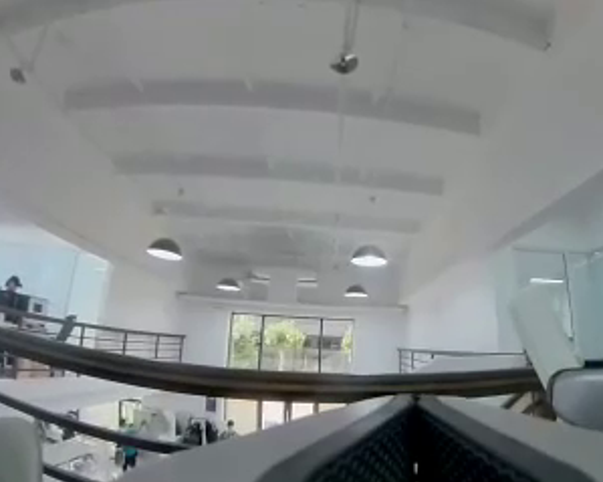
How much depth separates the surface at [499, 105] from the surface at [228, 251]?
My estimate is 469 cm.
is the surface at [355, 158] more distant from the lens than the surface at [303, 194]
nope
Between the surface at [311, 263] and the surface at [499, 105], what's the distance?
My estimate is 547 cm.
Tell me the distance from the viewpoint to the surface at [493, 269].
Roughly 328 cm from the viewpoint.
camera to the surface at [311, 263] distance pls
Roughly 752 cm.
